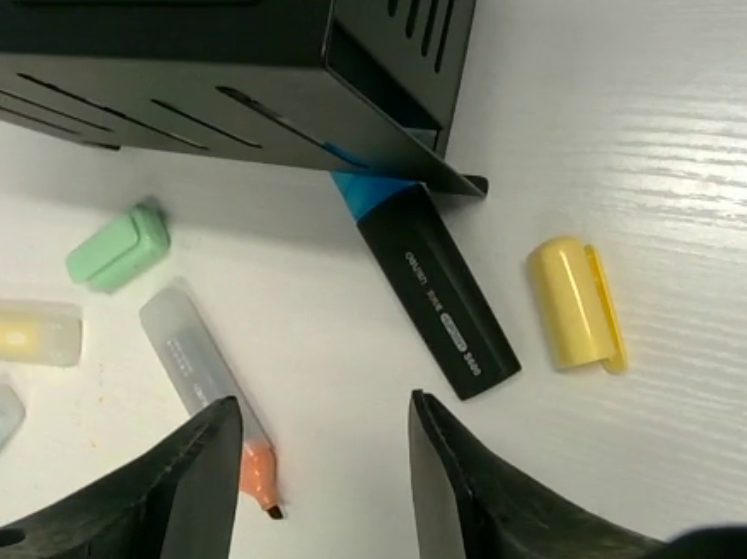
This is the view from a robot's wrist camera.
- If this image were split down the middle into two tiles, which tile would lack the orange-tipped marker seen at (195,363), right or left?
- right
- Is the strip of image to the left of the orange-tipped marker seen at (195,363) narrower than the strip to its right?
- yes
